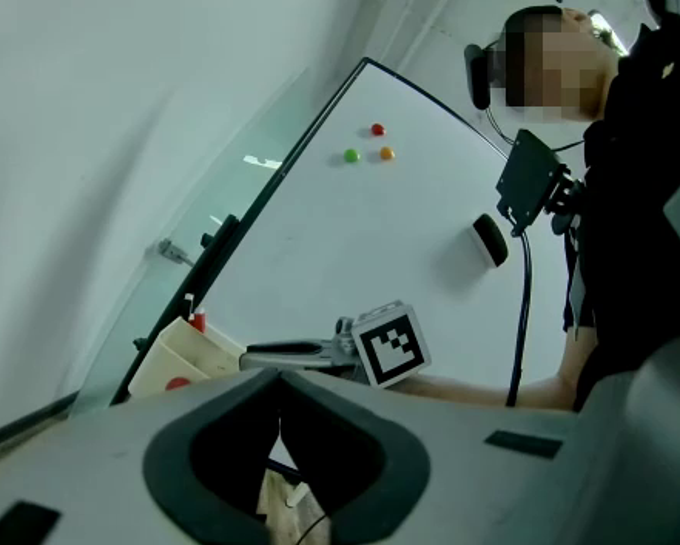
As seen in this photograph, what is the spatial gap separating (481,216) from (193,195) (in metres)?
1.065

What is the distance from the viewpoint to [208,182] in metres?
0.949

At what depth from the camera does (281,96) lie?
3.642ft

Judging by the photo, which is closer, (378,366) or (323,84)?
(378,366)

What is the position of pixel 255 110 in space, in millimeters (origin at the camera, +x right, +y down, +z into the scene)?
(-384, -807, 938)

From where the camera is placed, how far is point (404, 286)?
16.51 inches

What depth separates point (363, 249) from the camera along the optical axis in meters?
0.403

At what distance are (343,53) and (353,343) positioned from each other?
98.00 inches

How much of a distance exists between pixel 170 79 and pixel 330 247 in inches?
24.21

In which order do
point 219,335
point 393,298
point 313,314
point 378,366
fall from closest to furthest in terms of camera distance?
point 378,366, point 219,335, point 313,314, point 393,298

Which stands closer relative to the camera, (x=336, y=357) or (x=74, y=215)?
(x=336, y=357)

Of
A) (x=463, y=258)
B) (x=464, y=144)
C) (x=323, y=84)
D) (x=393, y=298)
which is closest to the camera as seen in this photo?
(x=393, y=298)

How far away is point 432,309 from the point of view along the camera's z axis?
43.3 cm

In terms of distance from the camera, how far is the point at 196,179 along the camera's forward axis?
82.9 cm

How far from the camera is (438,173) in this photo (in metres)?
0.482

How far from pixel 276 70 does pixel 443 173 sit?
0.991 metres

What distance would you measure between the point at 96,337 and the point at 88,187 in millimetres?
722

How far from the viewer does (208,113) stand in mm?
631

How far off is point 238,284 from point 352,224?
8.50 inches

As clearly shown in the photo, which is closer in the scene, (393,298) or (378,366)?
(378,366)

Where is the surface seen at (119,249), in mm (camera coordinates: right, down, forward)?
(-744, -69, 567)

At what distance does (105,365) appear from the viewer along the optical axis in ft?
2.379

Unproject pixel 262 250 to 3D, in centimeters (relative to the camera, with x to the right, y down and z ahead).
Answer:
(-12.0, -3.4, 34.9)
